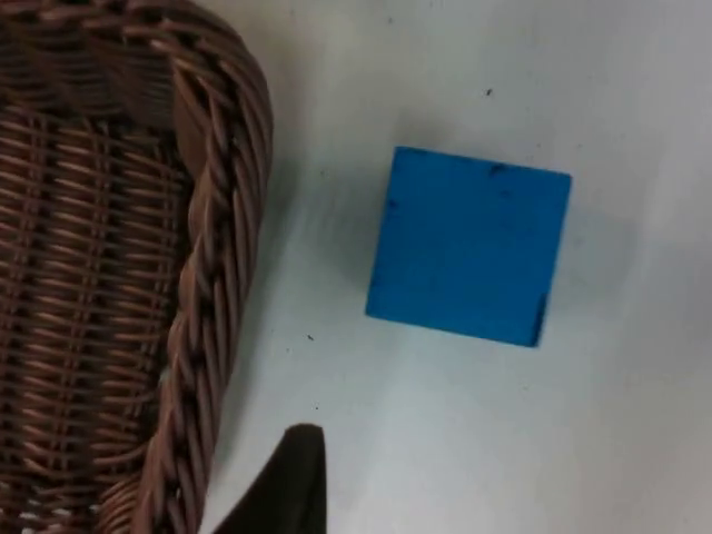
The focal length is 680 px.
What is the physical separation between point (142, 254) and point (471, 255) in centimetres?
11.4

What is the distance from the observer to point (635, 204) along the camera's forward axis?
9.21 inches

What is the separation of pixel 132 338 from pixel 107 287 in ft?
0.066

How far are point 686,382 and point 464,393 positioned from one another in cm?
7.5

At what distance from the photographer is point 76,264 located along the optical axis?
0.237 metres

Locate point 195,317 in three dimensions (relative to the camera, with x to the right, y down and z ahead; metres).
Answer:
(-0.042, 0.008, 0.180)

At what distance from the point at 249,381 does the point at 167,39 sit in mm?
121

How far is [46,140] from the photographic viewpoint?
0.236 metres

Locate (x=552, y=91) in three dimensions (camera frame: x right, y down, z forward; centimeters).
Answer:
(6.8, -6.7, 23.5)

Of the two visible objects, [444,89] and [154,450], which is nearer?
[154,450]

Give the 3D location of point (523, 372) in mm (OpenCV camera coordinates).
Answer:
(59, 30, 238)

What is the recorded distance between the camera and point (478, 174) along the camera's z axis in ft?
0.618

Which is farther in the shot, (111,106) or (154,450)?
(111,106)

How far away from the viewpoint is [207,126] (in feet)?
0.592

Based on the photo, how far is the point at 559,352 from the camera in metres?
0.237

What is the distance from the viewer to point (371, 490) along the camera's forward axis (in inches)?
9.59

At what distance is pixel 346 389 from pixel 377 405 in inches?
0.49

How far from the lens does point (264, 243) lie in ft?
0.801

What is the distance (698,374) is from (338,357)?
123 mm

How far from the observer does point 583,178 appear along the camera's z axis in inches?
9.25
